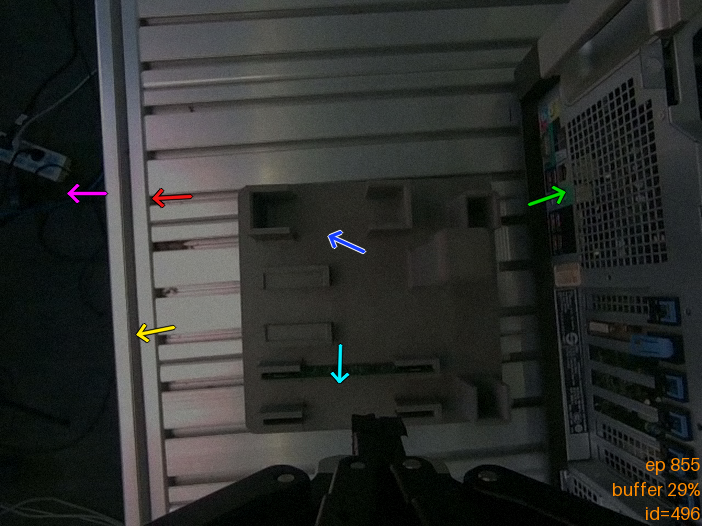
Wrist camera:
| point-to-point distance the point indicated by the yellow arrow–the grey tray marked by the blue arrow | 185 mm. |
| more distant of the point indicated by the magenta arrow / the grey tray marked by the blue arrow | The point indicated by the magenta arrow. |
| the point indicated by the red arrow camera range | 374 mm. |
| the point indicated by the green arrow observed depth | 337 mm. |
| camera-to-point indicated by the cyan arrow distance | 362 mm. |
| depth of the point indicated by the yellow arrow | 370 mm. |
